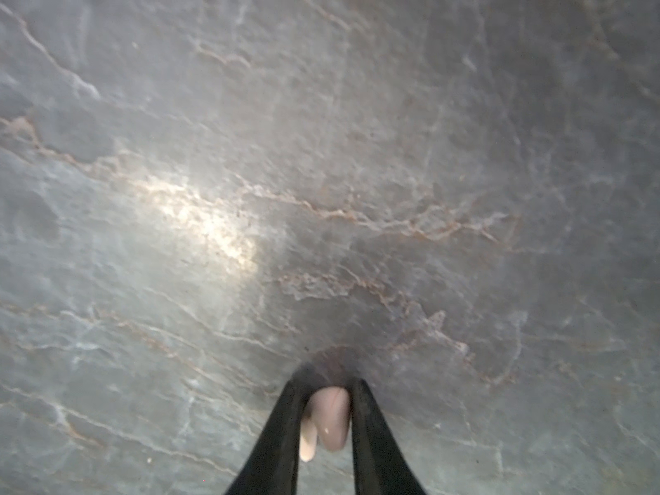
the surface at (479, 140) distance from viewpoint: 7 cm
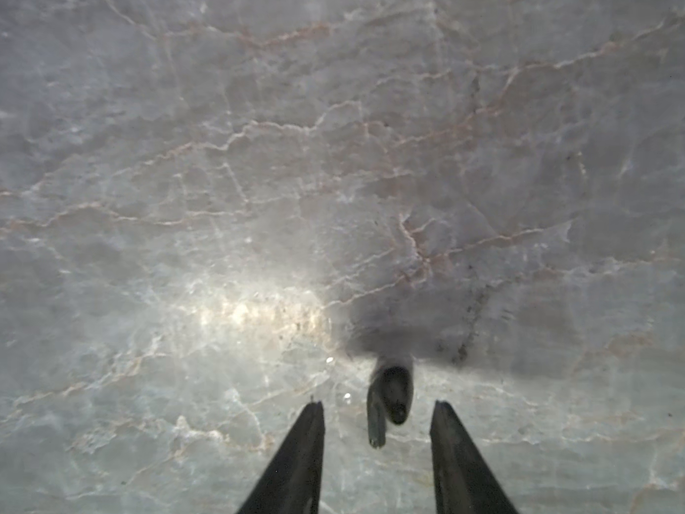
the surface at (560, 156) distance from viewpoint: 9 cm
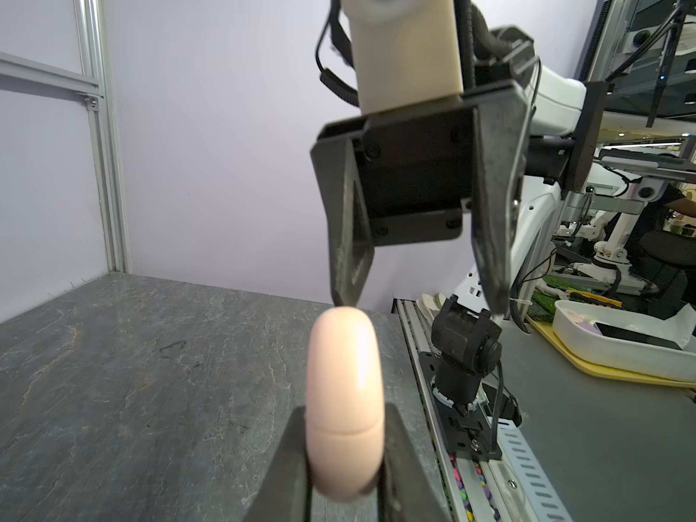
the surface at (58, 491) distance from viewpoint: 28 cm
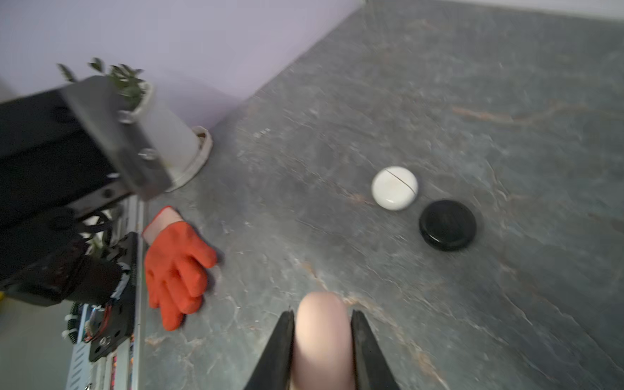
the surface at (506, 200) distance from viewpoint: 23 cm
